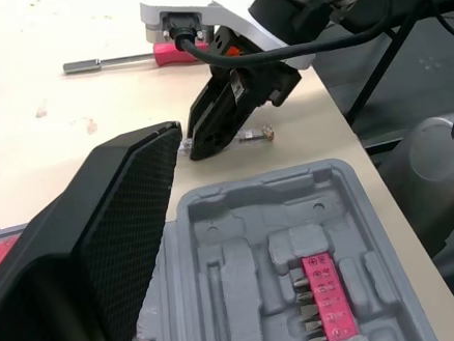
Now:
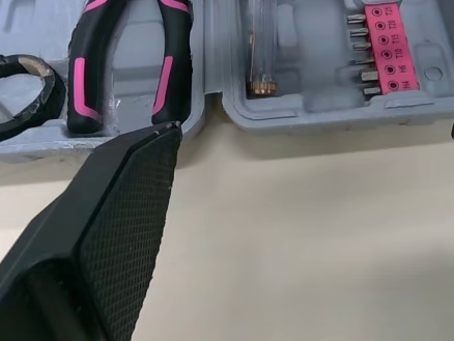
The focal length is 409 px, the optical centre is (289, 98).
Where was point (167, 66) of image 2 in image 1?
out of view
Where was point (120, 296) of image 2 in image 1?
on the gripper
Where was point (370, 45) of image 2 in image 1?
out of view
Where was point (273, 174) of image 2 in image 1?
out of view
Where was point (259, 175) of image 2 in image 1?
out of view
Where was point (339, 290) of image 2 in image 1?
out of view
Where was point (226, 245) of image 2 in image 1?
out of view
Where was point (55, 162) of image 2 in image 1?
out of view
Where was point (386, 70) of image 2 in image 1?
out of view
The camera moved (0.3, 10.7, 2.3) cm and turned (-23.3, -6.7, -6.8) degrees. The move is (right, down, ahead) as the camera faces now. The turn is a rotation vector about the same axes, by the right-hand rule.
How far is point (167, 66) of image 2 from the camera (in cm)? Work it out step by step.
In image 1: out of view, so can't triangulate
Depth by eye ≈ 17.7 cm
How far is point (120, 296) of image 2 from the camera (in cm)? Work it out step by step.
In image 1: it moves with the camera, so can't triangulate
Depth by eye ≈ 6.7 cm
